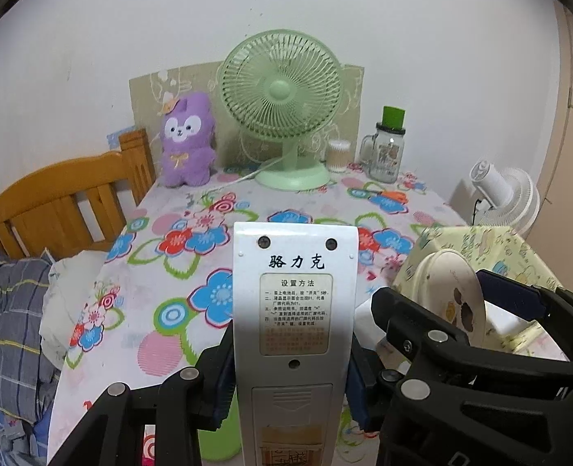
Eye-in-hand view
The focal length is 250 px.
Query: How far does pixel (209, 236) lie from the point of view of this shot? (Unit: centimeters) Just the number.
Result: 38.6
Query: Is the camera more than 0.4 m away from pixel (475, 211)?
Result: Yes
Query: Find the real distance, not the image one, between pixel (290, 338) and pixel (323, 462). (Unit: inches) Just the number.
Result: 2.8
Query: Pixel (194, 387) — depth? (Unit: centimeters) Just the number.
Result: 6.3
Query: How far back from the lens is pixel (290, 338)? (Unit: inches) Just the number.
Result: 3.1
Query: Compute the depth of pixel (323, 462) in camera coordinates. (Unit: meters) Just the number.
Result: 0.078
